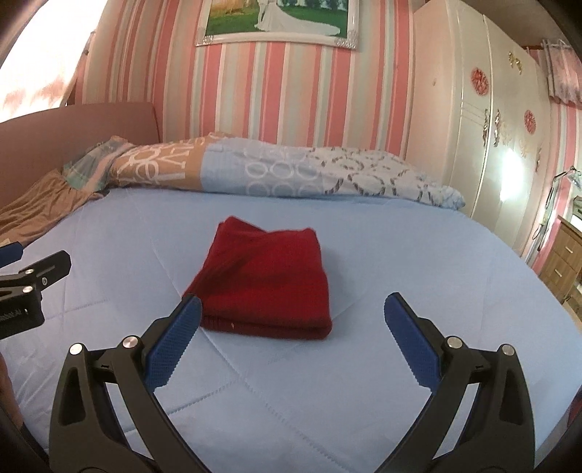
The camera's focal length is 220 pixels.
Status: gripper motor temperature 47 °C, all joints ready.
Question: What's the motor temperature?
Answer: The gripper motor is at 47 °C.

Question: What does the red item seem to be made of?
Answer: It seems to be made of soft fabric.

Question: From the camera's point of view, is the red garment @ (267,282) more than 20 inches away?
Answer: No

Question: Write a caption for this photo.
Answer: A robot gripper faces a folded dark red cloth lying on a bed.

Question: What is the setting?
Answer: It's a bedroom, seen from over a bed.

